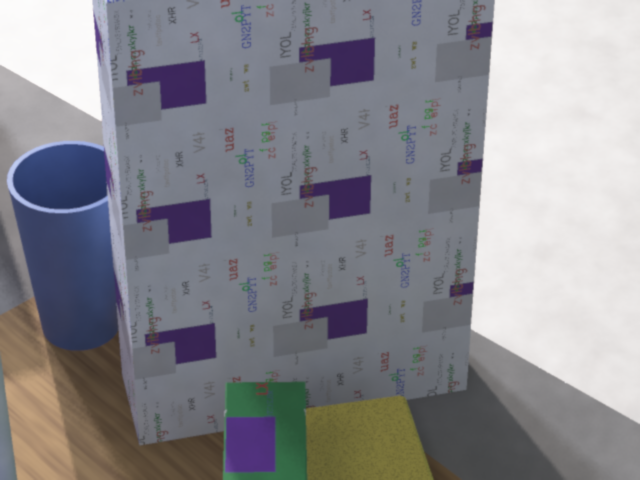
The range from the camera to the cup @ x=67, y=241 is 43 inches.
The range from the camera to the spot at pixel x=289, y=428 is 35 inches.
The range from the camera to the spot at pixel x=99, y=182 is 45 inches.
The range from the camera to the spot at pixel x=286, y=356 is 43 inches.
